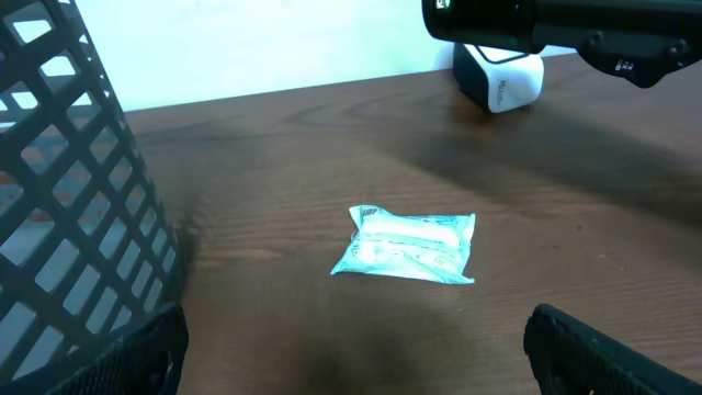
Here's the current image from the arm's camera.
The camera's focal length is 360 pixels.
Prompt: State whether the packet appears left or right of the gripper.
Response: Right

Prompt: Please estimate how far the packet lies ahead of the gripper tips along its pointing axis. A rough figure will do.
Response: Around 8 in

